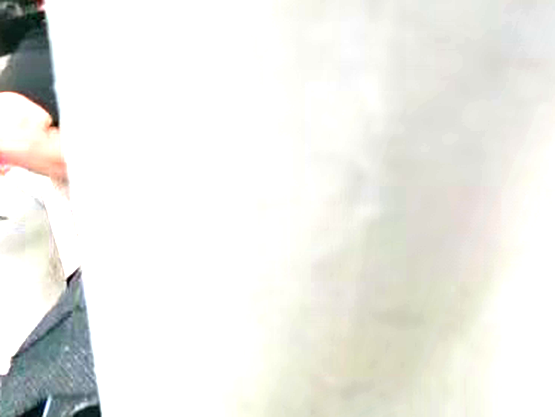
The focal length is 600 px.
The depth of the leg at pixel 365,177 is 43 mm.
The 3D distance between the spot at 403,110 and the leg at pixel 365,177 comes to 5 mm.
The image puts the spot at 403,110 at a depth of 41 mm.
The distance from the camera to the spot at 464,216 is 45 mm.
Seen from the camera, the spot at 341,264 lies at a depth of 47 mm.
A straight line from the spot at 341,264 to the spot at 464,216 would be 10 mm long.
